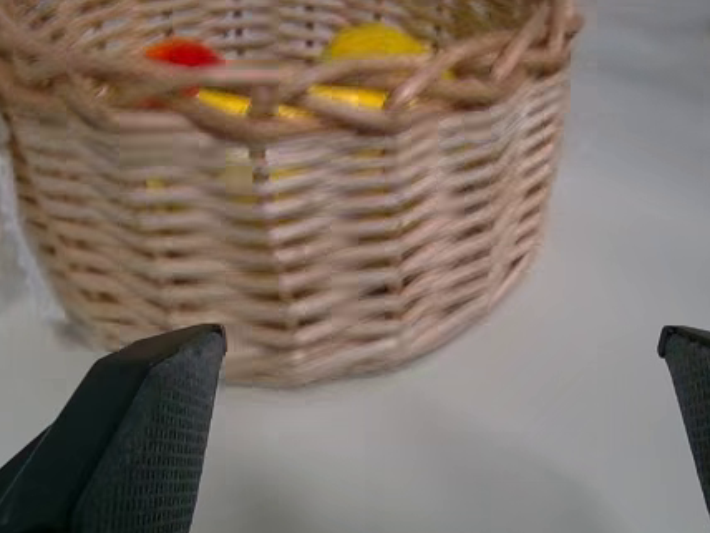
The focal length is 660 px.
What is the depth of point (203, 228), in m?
0.168
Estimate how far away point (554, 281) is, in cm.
24.3
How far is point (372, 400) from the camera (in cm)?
19.7
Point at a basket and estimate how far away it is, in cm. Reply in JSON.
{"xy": [286, 233], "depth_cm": 16.7}
